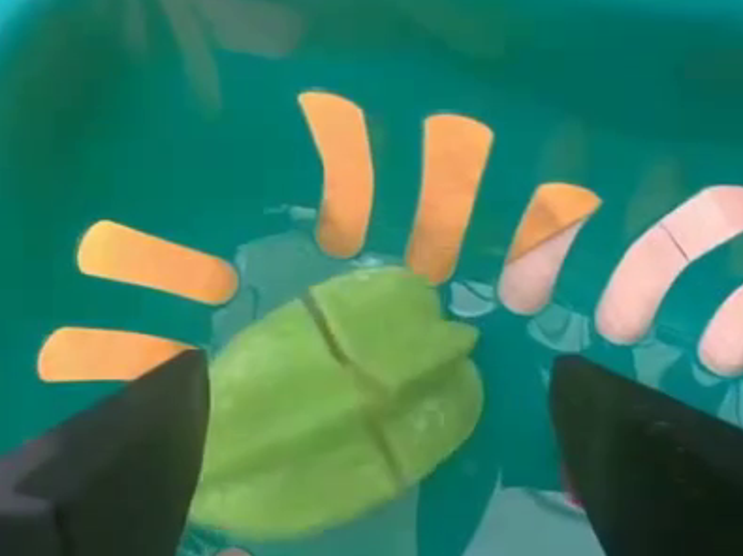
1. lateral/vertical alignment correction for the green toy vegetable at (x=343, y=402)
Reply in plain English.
Approximately 0.005 meters to the left and 0.022 meters down.
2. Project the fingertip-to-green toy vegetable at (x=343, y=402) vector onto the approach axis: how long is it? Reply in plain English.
Looks like 0.037 meters.
